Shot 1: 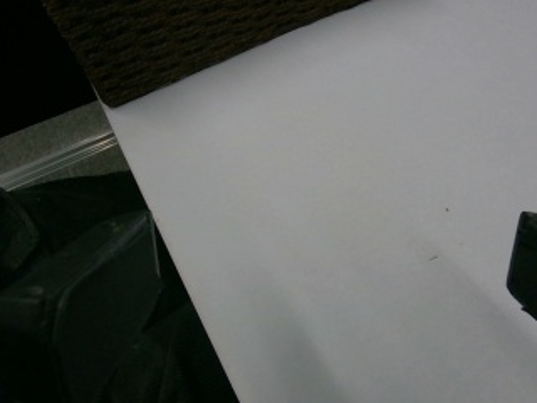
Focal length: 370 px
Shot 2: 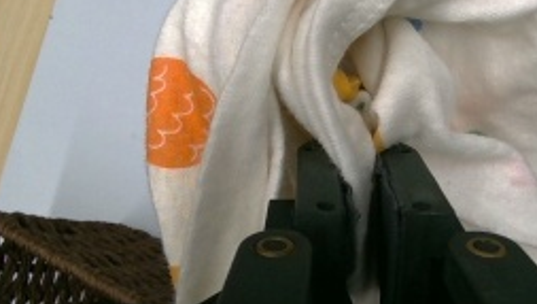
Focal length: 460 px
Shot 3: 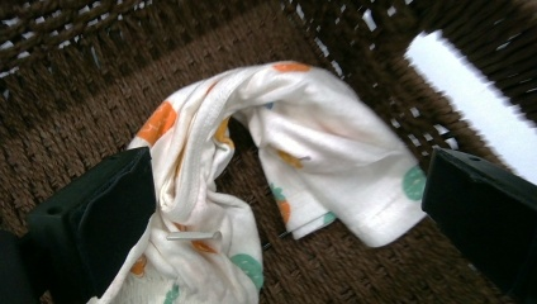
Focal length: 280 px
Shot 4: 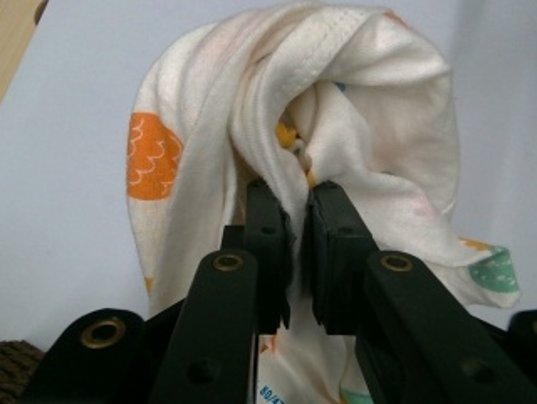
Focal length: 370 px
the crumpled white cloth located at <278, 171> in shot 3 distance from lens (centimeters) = 16.1
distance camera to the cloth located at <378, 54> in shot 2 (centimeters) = 12.1
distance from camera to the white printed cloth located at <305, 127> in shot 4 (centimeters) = 12.2
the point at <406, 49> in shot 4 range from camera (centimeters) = 11.0
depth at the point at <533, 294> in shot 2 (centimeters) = 5.8
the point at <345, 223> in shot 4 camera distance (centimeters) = 8.6
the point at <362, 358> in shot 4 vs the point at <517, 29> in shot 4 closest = point at <362, 358> in shot 4
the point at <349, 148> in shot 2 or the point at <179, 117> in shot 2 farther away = point at <179, 117> in shot 2
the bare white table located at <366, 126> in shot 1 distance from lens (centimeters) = 26.3
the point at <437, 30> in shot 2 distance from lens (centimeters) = 12.6
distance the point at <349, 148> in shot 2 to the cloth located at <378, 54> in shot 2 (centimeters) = 3.6
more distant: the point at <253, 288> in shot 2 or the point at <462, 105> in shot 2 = point at <462, 105> in shot 2
